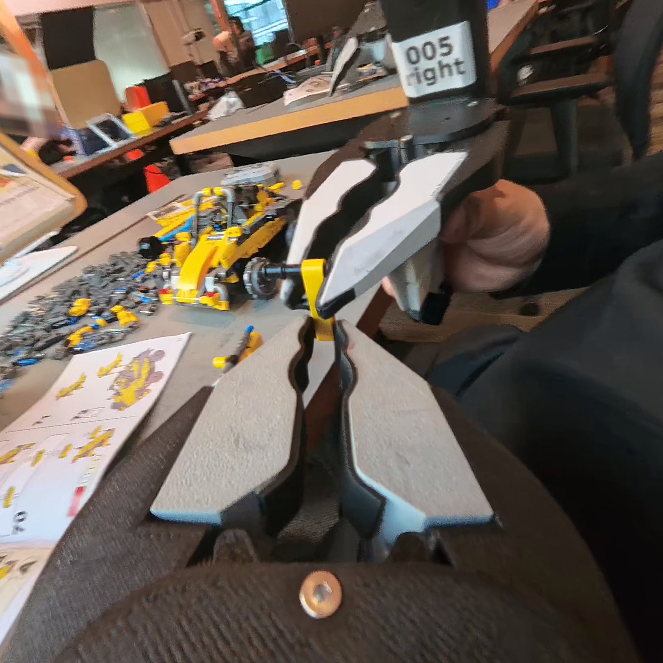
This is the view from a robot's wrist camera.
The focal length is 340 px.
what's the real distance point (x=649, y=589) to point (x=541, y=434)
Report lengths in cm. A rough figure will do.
~5 cm
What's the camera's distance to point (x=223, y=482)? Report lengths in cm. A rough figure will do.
Around 7 cm.
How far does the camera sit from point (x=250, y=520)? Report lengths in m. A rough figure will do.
The camera is 0.06 m from point (x=250, y=520).
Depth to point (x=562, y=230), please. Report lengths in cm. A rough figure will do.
25 cm.
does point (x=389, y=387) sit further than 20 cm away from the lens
no
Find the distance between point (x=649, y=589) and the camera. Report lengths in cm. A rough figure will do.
The camera is 8 cm from point (x=649, y=589).
